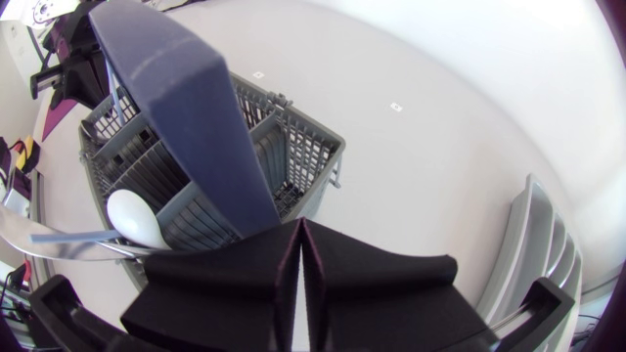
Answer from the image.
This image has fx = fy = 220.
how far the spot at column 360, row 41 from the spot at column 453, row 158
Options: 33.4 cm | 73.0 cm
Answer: 33.4 cm
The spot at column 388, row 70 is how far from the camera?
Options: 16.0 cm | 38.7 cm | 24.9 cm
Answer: 38.7 cm
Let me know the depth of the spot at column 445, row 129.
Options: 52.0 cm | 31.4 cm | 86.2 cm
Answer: 31.4 cm
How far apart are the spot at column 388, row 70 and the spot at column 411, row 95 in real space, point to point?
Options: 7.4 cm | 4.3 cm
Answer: 7.4 cm
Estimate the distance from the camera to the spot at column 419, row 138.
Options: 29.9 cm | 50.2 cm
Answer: 29.9 cm
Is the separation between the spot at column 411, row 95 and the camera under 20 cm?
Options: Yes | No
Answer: No
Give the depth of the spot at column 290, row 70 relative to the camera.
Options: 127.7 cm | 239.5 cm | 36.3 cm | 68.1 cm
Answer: 36.3 cm
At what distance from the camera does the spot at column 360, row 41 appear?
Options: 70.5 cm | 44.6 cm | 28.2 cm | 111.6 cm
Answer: 44.6 cm
